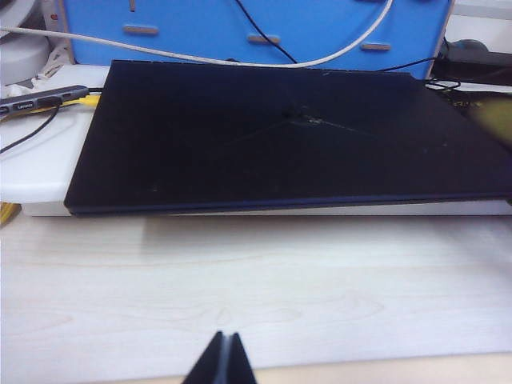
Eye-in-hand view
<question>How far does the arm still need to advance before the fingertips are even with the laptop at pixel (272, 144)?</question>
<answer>about 21.6cm</answer>
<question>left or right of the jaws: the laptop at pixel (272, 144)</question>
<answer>right</answer>
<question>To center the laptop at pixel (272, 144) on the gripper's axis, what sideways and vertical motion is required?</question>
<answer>right by 1.5cm, down by 3.1cm</answer>
